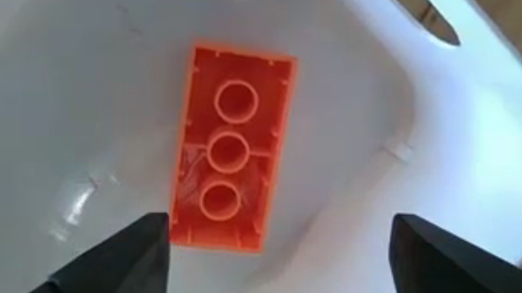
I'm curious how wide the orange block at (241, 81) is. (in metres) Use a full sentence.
In reality, the orange block at (241, 81) is 0.031 metres wide.
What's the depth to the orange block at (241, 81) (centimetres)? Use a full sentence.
The distance from the camera to the orange block at (241, 81) is 16.1 centimetres.
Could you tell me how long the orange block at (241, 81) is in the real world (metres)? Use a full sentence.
Taking its longest dimension, the orange block at (241, 81) measures about 0.062 metres.
